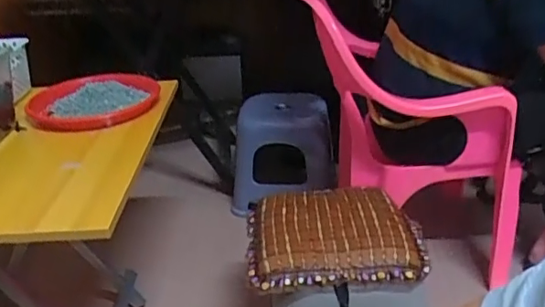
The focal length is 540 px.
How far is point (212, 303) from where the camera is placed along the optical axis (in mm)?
1293

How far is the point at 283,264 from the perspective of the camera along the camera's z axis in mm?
885

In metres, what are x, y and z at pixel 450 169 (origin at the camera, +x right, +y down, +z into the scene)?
(0.389, 0.035, 1.182)

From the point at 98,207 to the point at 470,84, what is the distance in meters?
0.81

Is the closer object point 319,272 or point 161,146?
point 319,272

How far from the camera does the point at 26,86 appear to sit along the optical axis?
1151mm

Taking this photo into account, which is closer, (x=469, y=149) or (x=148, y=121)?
(x=148, y=121)

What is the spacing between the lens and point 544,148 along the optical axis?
1146 millimetres

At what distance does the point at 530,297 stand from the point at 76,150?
89.2cm

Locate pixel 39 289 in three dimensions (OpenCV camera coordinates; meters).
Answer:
(-0.526, 0.307, 1.223)

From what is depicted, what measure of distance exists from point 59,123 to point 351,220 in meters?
0.56

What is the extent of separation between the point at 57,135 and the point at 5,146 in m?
0.13

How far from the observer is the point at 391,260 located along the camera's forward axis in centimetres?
89.4

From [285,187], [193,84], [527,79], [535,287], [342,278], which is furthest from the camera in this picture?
[193,84]

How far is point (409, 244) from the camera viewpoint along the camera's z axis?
93.2 cm

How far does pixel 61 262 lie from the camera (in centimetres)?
121.6

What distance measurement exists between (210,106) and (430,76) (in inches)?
42.06

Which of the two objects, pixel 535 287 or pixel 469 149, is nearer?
pixel 535 287

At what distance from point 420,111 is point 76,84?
0.70 m

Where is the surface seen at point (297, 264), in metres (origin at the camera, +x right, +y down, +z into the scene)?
(0.041, 0.183, 0.891)

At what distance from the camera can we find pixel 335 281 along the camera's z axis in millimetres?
865

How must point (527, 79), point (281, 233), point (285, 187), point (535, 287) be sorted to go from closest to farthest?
point (535, 287) → point (281, 233) → point (527, 79) → point (285, 187)

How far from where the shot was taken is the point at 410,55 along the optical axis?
107.0 cm
